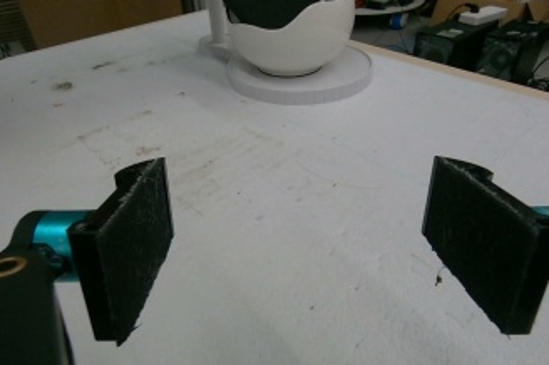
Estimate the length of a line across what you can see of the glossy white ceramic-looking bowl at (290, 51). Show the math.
Actual span ≈ 11.6 cm
Edge pixels: (241, 56), (351, 28)
Apparent span = sqrt((351 - 241)^2 + (56 - 28)^2) = 114 px
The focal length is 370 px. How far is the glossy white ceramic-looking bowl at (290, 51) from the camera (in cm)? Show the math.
Depth = focal length * actual span / apparent span = 370 * 11.6 / 114 = 37.6 cm
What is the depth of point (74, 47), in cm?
56.6
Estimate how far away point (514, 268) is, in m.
0.074
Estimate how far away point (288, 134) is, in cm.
32.6
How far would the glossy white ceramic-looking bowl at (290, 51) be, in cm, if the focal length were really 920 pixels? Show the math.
Depth = focal length * actual span / apparent span = 920 * 11.6 / 114 = 93.6 cm
